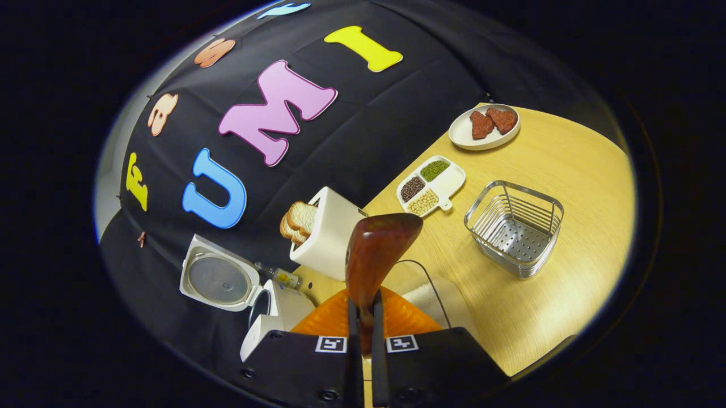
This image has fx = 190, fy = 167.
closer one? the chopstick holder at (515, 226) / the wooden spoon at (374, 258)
the wooden spoon
